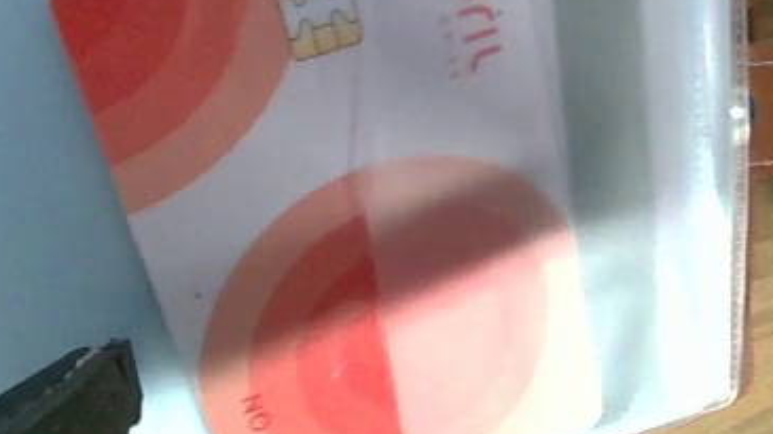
Question: Robot, how far forward along the gripper's pointing direction is the pink card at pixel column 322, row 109 from your fingertips?
A. 3.9 centimeters B. 1.9 centimeters
Answer: B.

Question: Where does the pink card sit laterally compared with the fingertips?
Answer: 1.8 centimeters left

